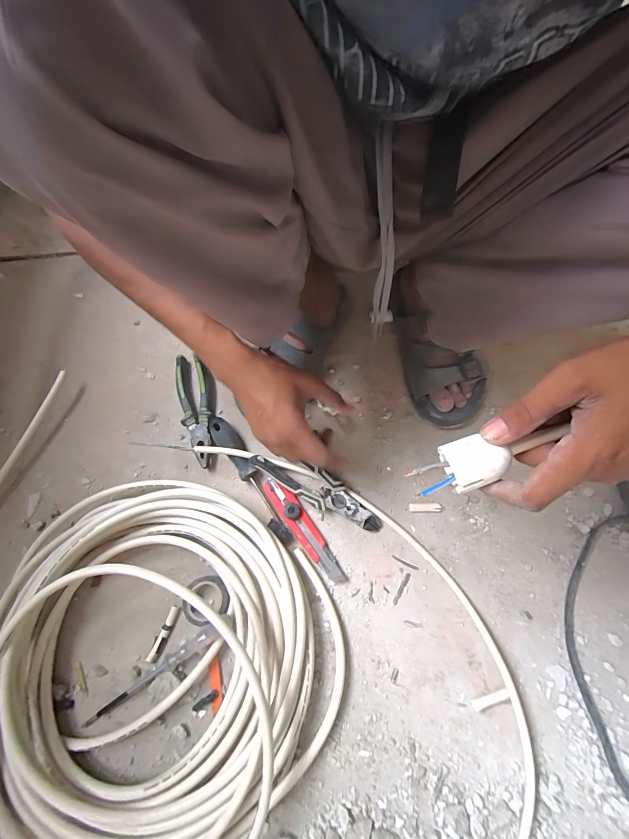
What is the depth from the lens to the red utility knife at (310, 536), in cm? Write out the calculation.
Opposite edges: (267, 477), (337, 584)
Actual size across the view ≈ 16.9 cm
Apparent size = √((337 - 267)² + (584 - 477)²) = 128 px
Focal length ≈ 330 px
Depth = focal length × actual size / apparent size = 330 × 16.9 / 128 = 43.6 cm
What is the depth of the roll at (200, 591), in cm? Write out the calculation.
Opposite edges: (205, 575), (205, 626)
Actual size across the view ≈ 6.4 cm
Apparent size = 626 - 575 = 51 px
Depth = focal length × actual size / apparent size = 330 × 6.4 / 51 = 41.4 cm
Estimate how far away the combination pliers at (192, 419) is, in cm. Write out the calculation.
Opposite edges: (195, 356), (203, 469)
Actual size across the view ≈ 17.3 cm
Apparent size = √((203 - 195)² + (469 - 356)²) = 113 px
Depth = focal length × actual size / apparent size = 330 × 17.3 / 113 = 50.5 cm
